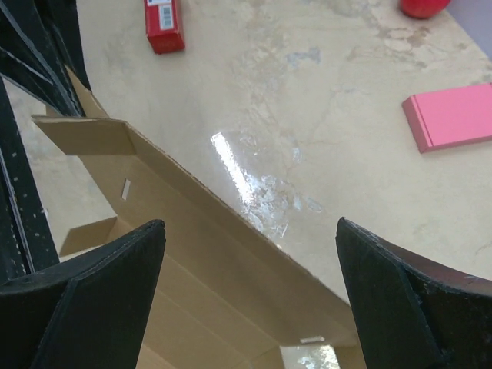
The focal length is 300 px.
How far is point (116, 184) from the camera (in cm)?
21.5
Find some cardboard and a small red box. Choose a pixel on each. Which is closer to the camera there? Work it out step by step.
Cardboard: pixel (233, 300), depth: about 23.9 cm
Small red box: pixel (163, 14), depth: about 44.8 cm
Compare the depths: 23.9 < 44.8
Closer to the camera: cardboard
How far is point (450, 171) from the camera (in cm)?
41.8
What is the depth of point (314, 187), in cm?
41.2
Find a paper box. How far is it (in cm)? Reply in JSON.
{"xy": [447, 118], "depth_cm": 41.2}
